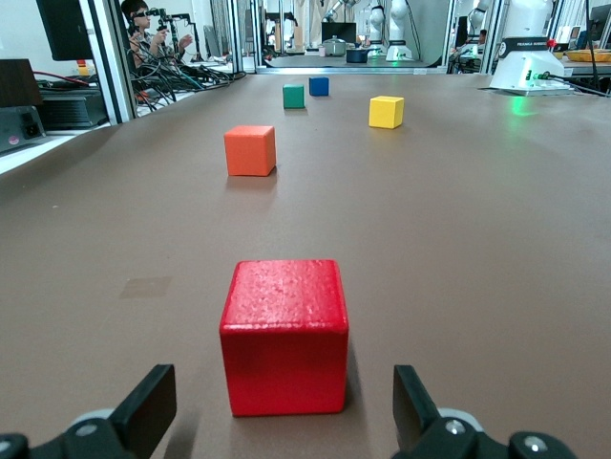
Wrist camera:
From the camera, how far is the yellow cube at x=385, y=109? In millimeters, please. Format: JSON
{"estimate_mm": 664}

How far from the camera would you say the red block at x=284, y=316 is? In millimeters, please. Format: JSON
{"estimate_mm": 145}

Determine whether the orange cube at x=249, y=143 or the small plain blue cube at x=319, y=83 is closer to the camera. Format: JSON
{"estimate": "orange cube"}

